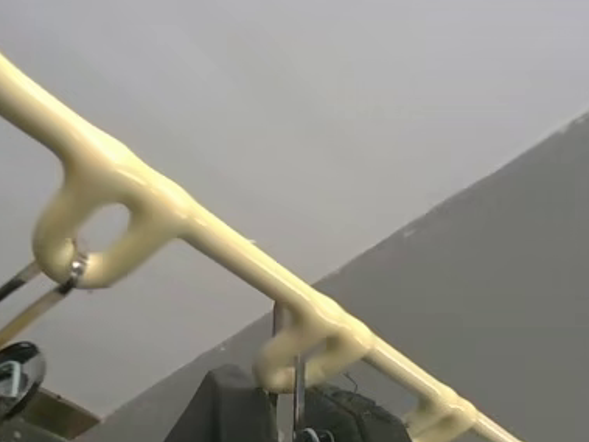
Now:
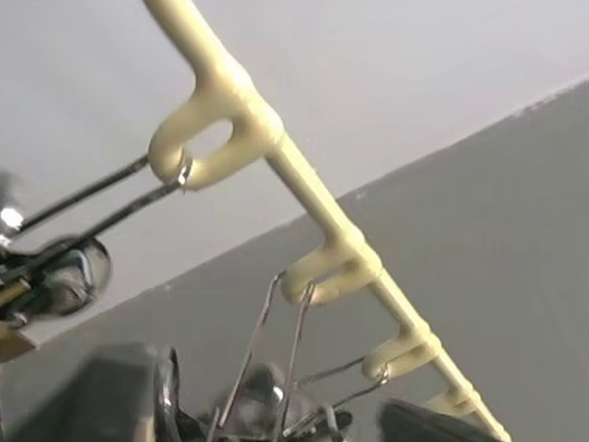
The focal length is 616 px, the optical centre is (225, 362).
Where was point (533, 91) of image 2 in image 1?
[581, 102]
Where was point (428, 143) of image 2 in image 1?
[475, 172]
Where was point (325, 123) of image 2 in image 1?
[365, 166]
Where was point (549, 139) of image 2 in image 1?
out of view
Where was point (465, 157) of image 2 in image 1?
[517, 180]
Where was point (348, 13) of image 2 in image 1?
[374, 56]
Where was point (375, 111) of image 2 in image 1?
[414, 147]
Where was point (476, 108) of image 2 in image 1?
[521, 129]
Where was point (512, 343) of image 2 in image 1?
out of view
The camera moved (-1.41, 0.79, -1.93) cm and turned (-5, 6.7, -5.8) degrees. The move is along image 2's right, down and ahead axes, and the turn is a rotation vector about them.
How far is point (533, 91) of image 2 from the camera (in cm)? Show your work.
Match in image 1: (581, 102)
Lens distortion: too large to triangulate
Depth by eye ≈ 75.5 cm
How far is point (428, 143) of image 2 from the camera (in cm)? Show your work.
Match in image 1: (475, 172)
Lens distortion: small
With the camera's turn undone = (475, 172) rotated by (5, -6.7, 5.8) degrees = (421, 143)
Parallax in x = 421 − 428 = -7 px, too small to triangulate
Depth by eye ≈ 81.6 cm
